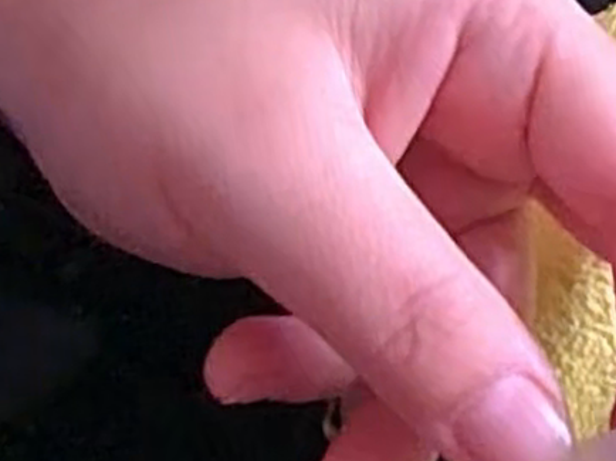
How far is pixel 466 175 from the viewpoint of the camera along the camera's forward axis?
0.506 ft

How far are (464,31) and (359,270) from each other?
0.04 m

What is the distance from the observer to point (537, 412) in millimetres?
128

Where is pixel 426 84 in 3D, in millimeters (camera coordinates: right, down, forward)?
(15, -19, 137)

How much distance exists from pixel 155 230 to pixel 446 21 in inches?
1.83

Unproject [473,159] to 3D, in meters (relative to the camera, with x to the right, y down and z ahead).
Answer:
(0.024, -0.010, 0.149)

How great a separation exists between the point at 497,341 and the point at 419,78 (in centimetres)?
3.6

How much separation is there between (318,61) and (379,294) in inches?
1.23

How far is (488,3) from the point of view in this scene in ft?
0.44

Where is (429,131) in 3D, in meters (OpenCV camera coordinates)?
(0.017, -0.014, 0.146)

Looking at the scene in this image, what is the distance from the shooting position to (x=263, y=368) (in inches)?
5.77

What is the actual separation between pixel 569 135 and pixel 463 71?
0.02m

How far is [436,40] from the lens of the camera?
0.14 metres

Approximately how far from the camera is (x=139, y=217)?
0.14 m

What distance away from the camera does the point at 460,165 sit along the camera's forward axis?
5.98 inches

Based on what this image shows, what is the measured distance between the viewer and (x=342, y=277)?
12.3 centimetres

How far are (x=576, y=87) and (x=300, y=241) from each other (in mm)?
41

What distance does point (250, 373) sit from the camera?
147 mm
